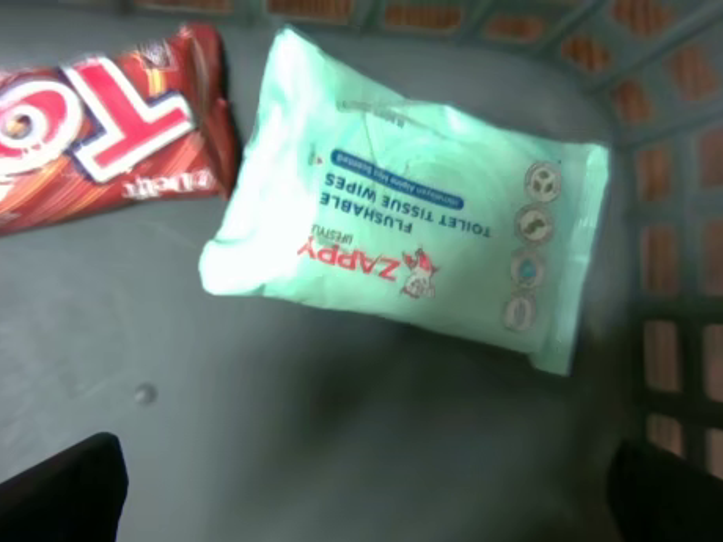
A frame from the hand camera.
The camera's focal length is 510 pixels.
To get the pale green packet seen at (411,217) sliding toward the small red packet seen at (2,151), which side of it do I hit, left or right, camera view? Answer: right
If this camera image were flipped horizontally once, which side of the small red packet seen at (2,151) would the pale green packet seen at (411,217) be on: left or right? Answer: left
